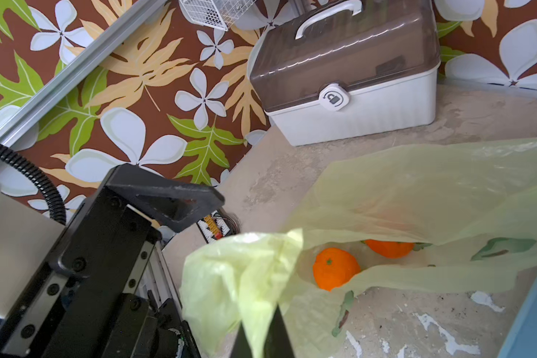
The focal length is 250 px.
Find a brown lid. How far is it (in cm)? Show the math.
Position in the image: (373, 43)
Endpoints: (254, 61), (433, 14)
Apparent size = sqrt((433 - 254)^2 + (61 - 14)^2) = 185 px
True size: about 30.5 cm
Distance from the camera = focal length * true size / apparent size = 250 * 30.5 / 185 = 41.2 cm
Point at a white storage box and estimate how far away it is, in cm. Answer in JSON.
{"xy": [344, 71], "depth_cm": 42.4}
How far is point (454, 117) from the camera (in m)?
0.466
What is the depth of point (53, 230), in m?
0.149
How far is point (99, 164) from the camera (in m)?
0.569
